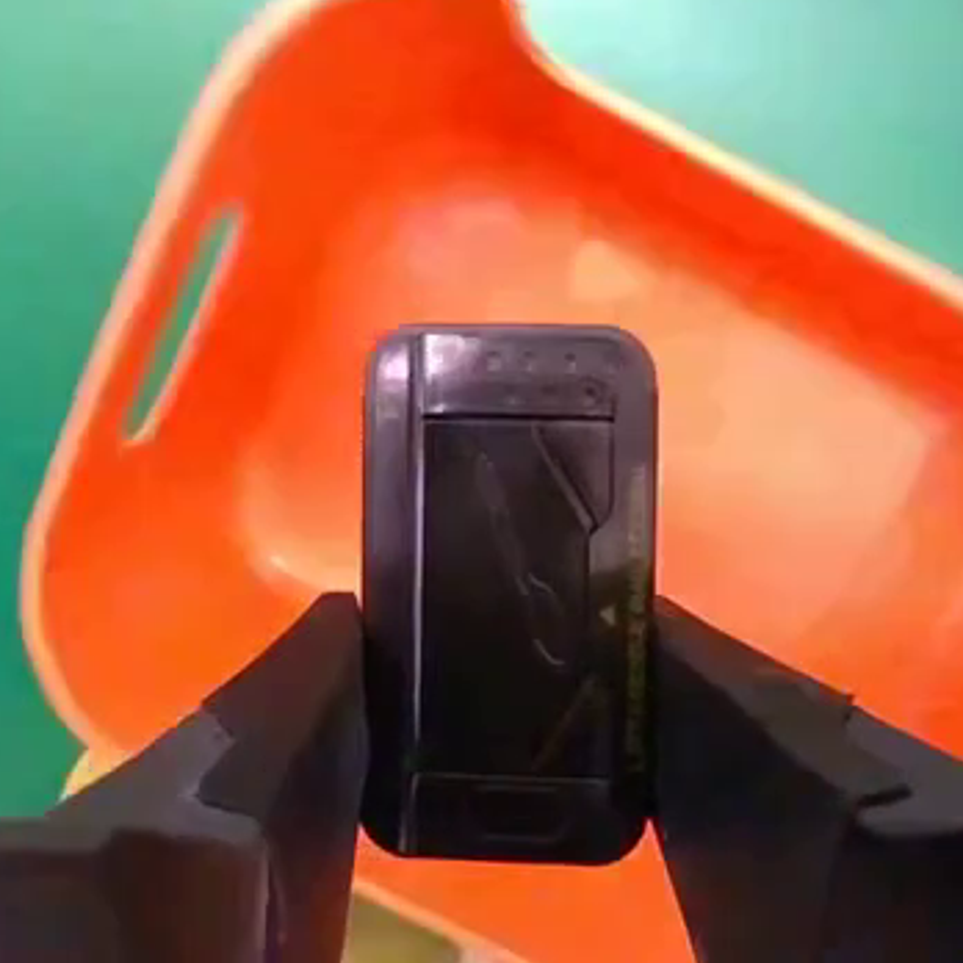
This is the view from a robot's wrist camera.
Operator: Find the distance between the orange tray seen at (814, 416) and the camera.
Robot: Roughly 206 mm from the viewpoint.
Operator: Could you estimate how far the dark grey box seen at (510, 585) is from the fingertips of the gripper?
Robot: About 19 mm from the dark grey box seen at (510, 585).
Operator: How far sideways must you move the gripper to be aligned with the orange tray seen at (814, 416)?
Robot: 83 mm right or so.
